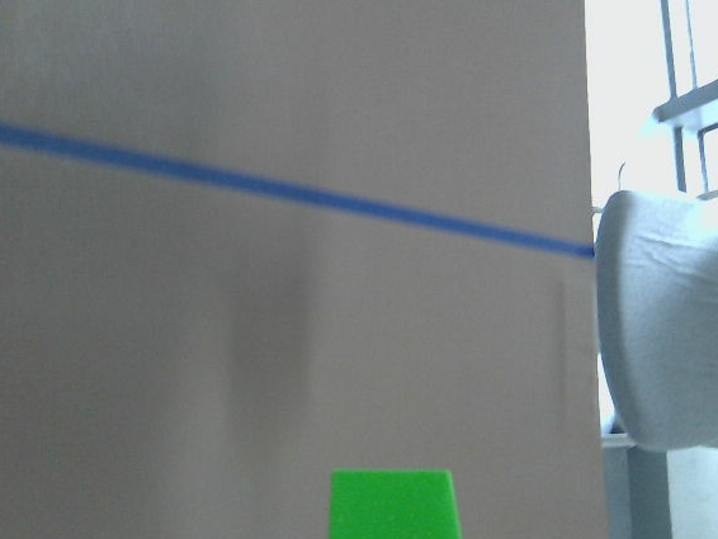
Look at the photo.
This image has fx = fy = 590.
Say how far the point at column 263, row 457 is from the green brick at column 393, row 515. Report lengths in cm. Digits only.
21.3
Is the green brick at column 393, row 515 or the point at column 274, row 66 the nearer one?
green brick at column 393, row 515
Depth of the point at column 454, row 149 from the viewer? Report lengths in cm. Digits only.
43.7
